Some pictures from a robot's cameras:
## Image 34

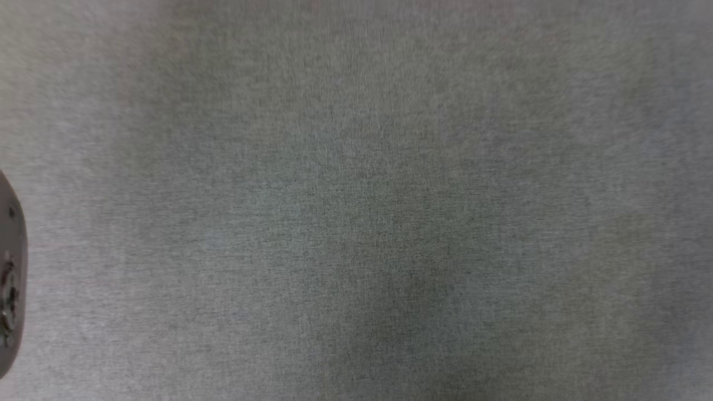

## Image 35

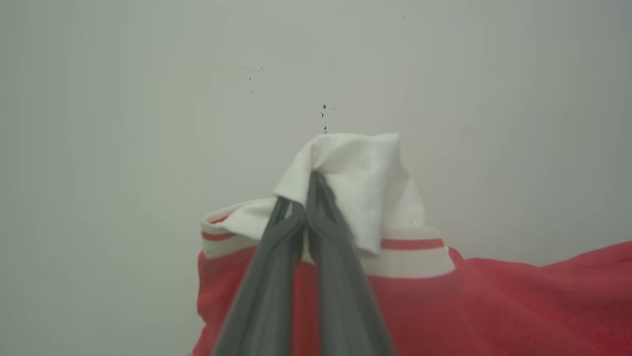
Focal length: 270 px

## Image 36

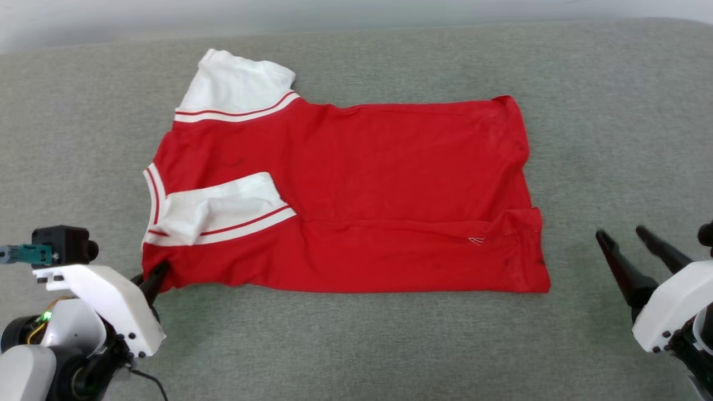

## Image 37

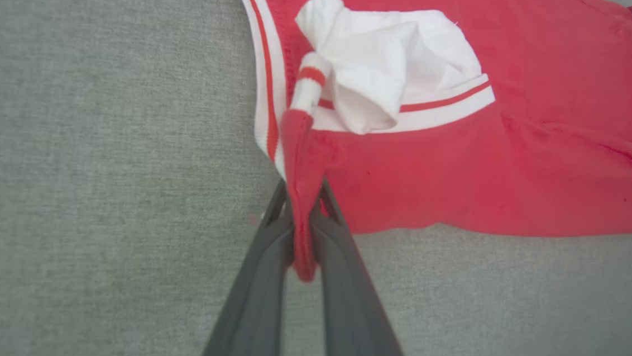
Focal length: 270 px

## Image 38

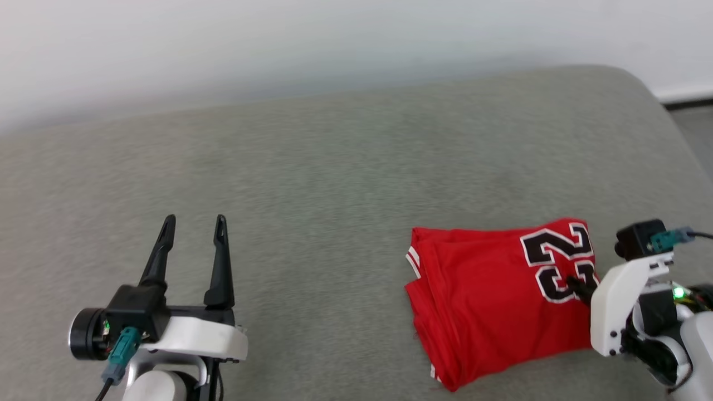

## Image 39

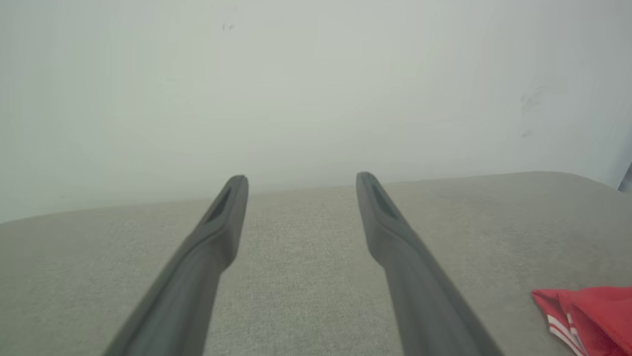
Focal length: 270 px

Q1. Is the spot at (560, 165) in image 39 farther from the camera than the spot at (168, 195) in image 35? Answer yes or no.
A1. yes

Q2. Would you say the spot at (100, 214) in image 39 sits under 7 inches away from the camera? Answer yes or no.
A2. no

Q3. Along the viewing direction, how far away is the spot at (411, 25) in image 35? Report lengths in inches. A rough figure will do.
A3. about 14 inches

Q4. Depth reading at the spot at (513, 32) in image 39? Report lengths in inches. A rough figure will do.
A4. about 23 inches

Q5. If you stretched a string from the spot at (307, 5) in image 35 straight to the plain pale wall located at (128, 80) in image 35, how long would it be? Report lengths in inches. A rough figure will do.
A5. about 10 inches

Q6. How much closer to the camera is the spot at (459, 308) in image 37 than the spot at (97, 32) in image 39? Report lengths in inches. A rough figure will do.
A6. 11 inches

